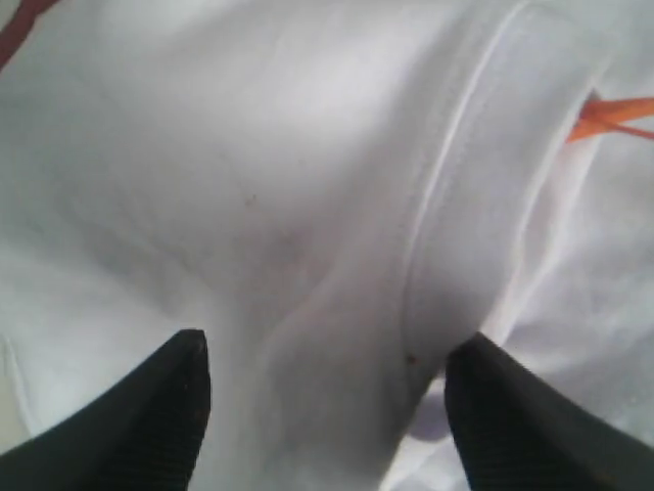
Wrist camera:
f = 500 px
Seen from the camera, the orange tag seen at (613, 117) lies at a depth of 0.12m.
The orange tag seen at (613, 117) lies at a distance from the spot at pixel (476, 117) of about 0.03m.
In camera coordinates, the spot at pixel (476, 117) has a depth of 0.13m.
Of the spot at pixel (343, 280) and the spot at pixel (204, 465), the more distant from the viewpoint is the spot at pixel (204, 465).
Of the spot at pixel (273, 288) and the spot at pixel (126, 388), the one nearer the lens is the spot at pixel (126, 388).
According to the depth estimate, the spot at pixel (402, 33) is 0.14m from the camera.
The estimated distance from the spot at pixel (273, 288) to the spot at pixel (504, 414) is 0.09m.
